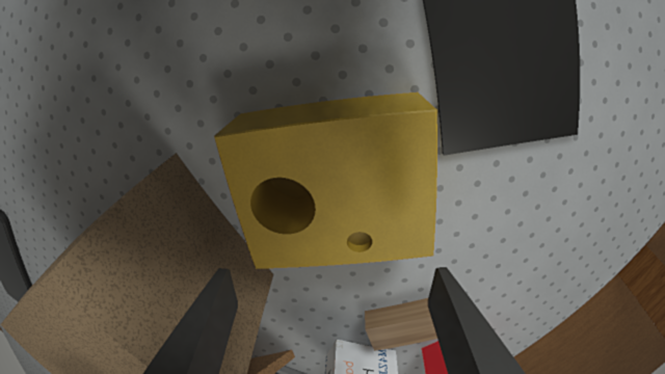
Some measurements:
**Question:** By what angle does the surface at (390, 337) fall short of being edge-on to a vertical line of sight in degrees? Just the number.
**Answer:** 90

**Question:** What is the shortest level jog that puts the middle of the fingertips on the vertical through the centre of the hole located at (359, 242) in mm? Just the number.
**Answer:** 9

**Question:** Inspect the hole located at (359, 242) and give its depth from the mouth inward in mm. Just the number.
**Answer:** 4

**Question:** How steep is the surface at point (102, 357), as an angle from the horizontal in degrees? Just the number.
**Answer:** 0

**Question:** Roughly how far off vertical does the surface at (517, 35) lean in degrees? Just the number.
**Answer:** 90

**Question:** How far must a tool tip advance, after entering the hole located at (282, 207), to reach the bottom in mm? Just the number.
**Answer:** 27

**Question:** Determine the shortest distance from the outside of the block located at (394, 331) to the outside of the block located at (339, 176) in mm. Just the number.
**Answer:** 56

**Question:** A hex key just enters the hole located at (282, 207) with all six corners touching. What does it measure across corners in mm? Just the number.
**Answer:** 23

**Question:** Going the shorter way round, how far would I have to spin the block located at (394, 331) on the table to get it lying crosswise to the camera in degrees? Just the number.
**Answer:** 17

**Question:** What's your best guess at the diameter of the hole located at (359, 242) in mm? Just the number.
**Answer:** 9

